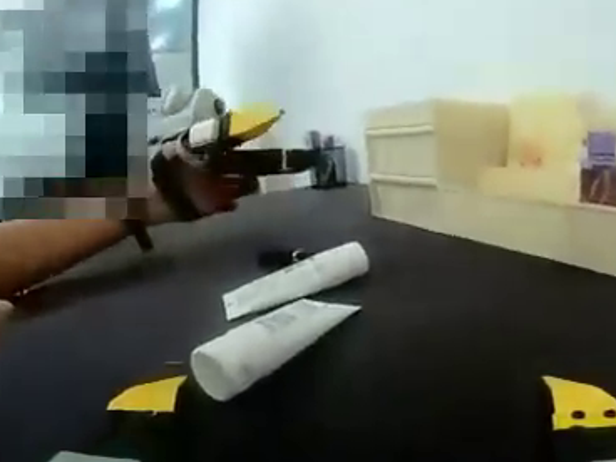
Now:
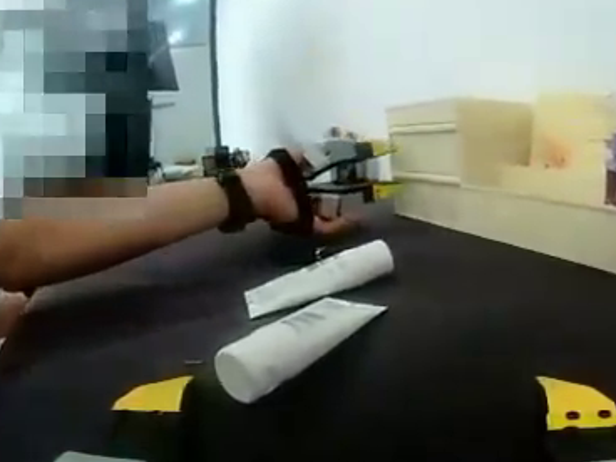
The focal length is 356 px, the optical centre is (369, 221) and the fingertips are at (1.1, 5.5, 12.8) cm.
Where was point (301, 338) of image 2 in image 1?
[276, 338]
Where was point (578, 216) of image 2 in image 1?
[553, 214]
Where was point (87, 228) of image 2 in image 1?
[70, 229]
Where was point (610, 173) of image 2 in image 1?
[584, 171]
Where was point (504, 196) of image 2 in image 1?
[480, 196]
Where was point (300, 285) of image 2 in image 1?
[276, 287]
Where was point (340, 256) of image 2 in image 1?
[316, 258]
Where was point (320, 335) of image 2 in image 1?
[294, 335]
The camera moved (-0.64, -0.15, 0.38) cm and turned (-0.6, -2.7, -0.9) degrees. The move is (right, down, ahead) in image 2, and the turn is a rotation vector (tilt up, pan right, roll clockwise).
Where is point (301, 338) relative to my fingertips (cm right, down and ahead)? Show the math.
Same point in image 1: (276, 338)
Lens distortion: too large to triangulate
Estimated depth ≈ 16.2 cm
Right of the camera ≈ -3.3 cm
Down from the camera ≈ 5.6 cm
Offset = (right, down, depth) − fingertips = (-3.3, 5.6, 16.2) − (1.1, 5.5, 12.8) = (-4.4, 0.1, 3.4) cm
Would the fingertips close on that exact spot? no
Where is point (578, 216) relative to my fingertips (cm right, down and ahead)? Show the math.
Same point in image 1: (553, 214)
Lens distortion: too large to triangulate
Estimated depth ≈ 25.6 cm
Right of the camera ≈ 17.1 cm
Down from the camera ≈ -0.4 cm
Offset = (right, down, depth) − fingertips = (17.1, -0.4, 25.6) − (1.1, 5.5, 12.8) = (16.0, -5.9, 12.8) cm
Would the fingertips close on that exact spot? no
